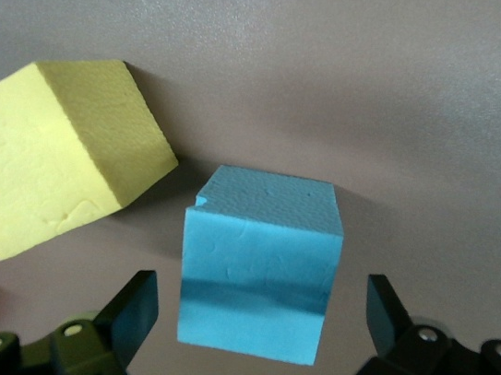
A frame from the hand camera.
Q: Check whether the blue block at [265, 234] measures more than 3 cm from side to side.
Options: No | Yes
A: Yes
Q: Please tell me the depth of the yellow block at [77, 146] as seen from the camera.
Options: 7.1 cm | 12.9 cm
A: 12.9 cm
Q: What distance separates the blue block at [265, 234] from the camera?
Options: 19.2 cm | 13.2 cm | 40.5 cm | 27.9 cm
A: 13.2 cm
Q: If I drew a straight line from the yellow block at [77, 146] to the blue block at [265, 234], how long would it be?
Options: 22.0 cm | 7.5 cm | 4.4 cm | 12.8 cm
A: 7.5 cm
